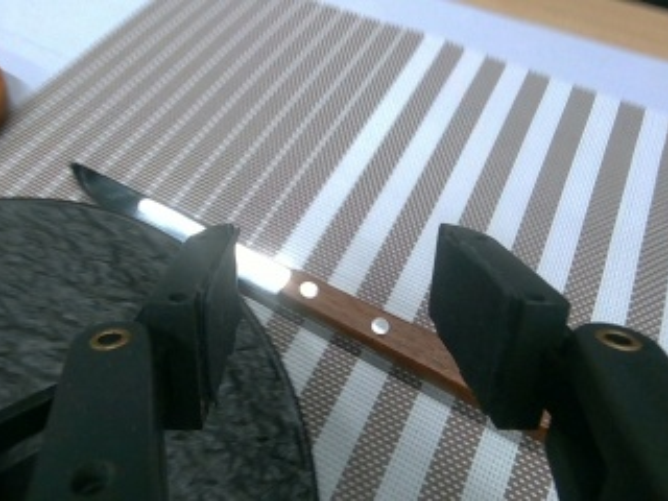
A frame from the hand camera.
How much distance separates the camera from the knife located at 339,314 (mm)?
About 155 mm.
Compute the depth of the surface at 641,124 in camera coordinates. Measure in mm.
About 221 mm.
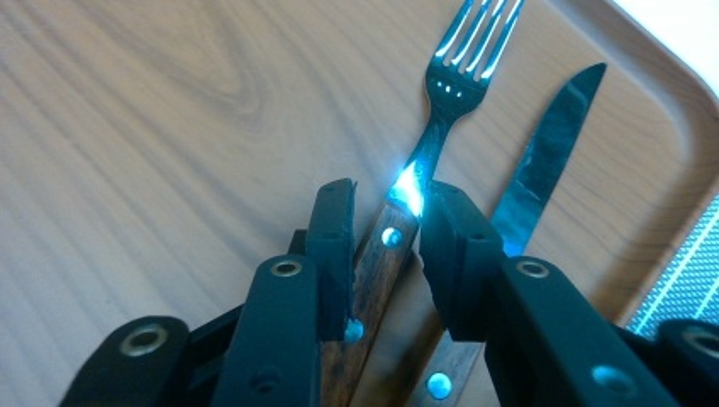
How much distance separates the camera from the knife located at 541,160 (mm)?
About 127 mm.
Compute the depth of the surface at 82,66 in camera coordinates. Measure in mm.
About 115 mm.
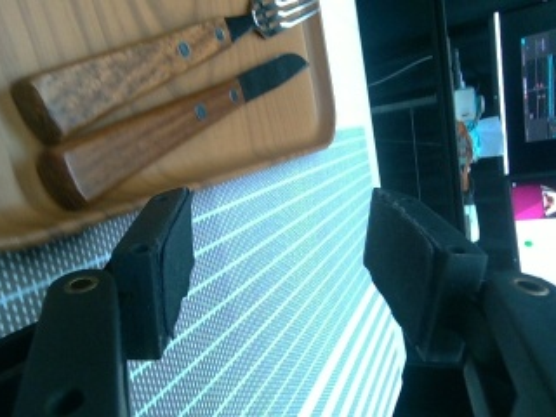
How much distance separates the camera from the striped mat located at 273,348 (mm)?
About 195 mm.
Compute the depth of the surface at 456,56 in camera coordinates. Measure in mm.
About 1339 mm.
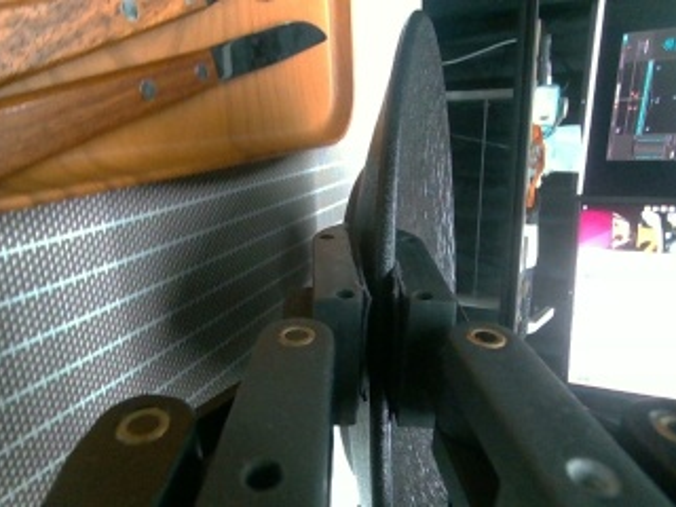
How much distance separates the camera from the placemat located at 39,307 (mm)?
About 125 mm.
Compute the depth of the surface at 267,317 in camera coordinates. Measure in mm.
About 232 mm.
